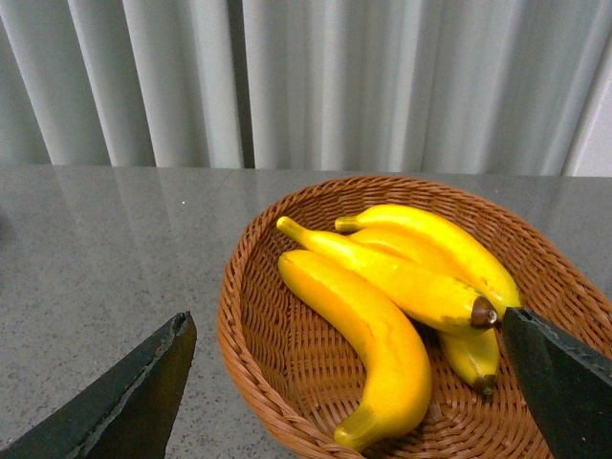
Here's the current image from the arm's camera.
**Question:** By how much, and which way, is the brown wicker basket at 296,372 off to the side of the gripper?
**Answer:** Left: 1.5 cm

**Question:** By how much, and which way, is the banana at 387,343 off to the side of the gripper?
**Answer:** Right: 4.3 cm

**Question:** The banana at 387,343: how far above or below the gripper axis, as the wrist camera sees it?
**Answer:** Down: 10.9 cm

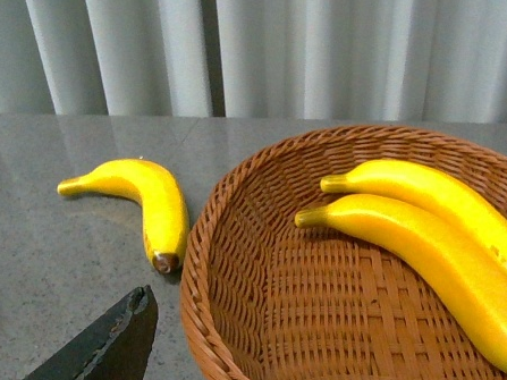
**Question:** By how much, and which way, is the brown wicker basket at 329,349 off to the side of the gripper?
**Answer:** Right: 1.6 cm

**Question:** By how much, and which way, is the banana at 137,179 off to the side of the gripper?
**Answer:** Left: 14.6 cm

**Question:** The brown wicker basket at 329,349: how far above or below the gripper axis, as the wrist camera sees it?
**Answer:** Down: 14.9 cm

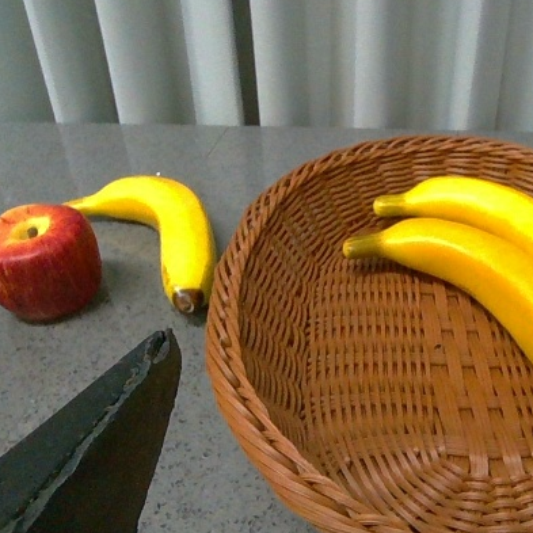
**Question:** By how much, and which way, is the brown wicker basket at 388,410 off to the side of the gripper?
**Answer:** Right: 1.7 cm

**Question:** By how much, and which way, is the banana at 160,202 off to the side of the gripper?
**Answer:** Left: 14.1 cm

**Question:** The brown wicker basket at 388,410: how far above or below the gripper axis, as the wrist camera sees it?
**Answer:** Down: 14.8 cm

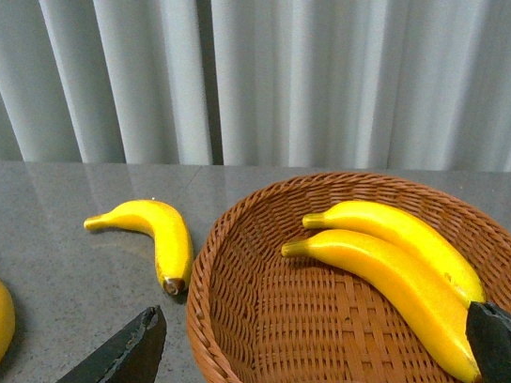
**Question:** By how much, and which way, is the banana at 152,218 off to the side of the gripper?
**Answer:** Left: 14.2 cm

**Question:** By how much, and which way, is the brown wicker basket at 308,357 off to the side of the gripper?
**Answer:** Right: 1.6 cm

**Question:** The brown wicker basket at 308,357: how far above or below the gripper axis, as the wrist camera sees it?
**Answer:** Down: 14.8 cm

